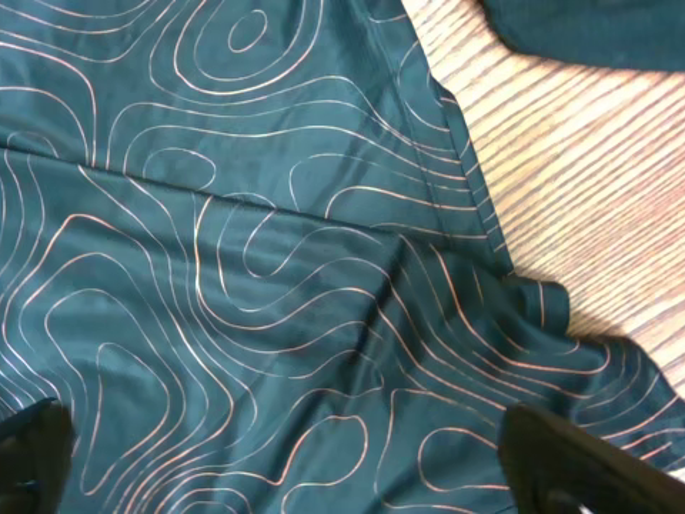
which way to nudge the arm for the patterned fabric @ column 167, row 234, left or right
That's left.
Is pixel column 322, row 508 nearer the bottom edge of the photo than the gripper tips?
Yes.
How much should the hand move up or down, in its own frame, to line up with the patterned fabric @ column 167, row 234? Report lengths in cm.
Go 3.2 centimeters down.
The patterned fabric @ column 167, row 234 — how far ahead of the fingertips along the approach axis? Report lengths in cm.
18.3 centimeters.
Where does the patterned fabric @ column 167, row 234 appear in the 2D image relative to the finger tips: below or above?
In the 2D image, the patterned fabric @ column 167, row 234 is above the finger tips.
